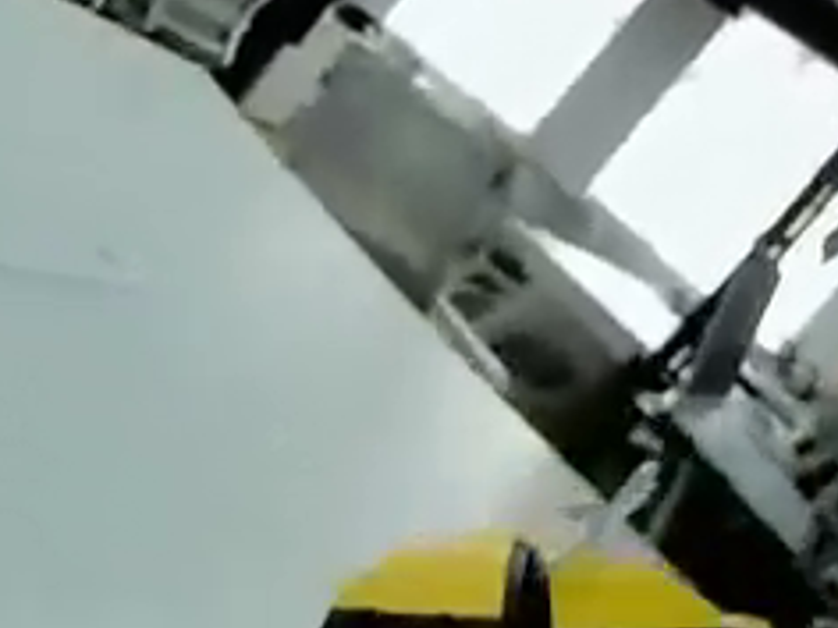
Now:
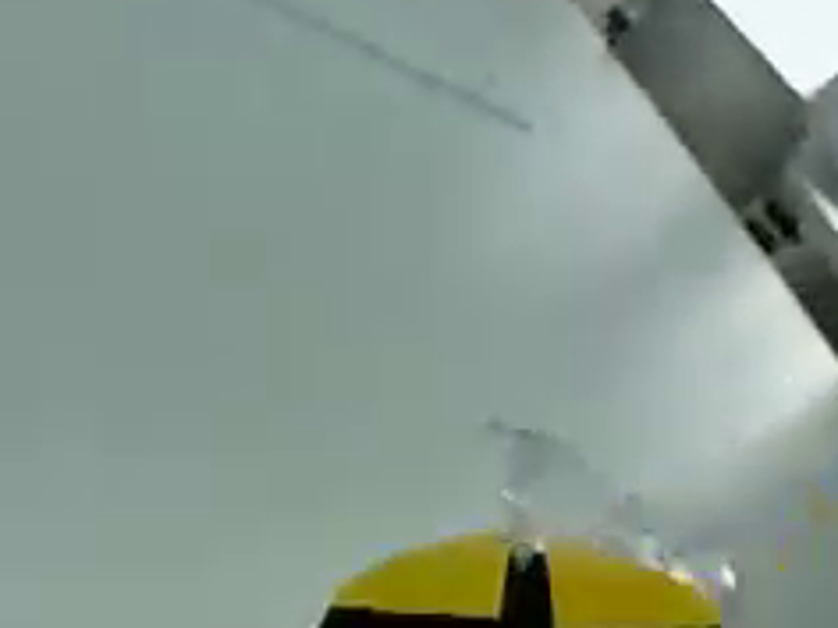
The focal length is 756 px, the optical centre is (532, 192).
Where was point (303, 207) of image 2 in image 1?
out of view
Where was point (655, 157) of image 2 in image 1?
[314, 270]
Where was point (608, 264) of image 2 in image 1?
[237, 418]
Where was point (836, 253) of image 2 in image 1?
[565, 290]
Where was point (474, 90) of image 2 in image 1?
[97, 270]
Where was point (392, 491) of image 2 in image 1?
out of view
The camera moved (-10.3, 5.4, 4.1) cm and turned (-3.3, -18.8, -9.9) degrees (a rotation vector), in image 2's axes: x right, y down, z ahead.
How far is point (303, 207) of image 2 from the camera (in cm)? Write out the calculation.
In image 1: out of view, so can't triangulate
Depth ≈ 26.8 cm
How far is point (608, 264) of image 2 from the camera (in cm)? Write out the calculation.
In image 1: (237, 418)
Lens distortion: too large to triangulate
Depth ≈ 45.9 cm
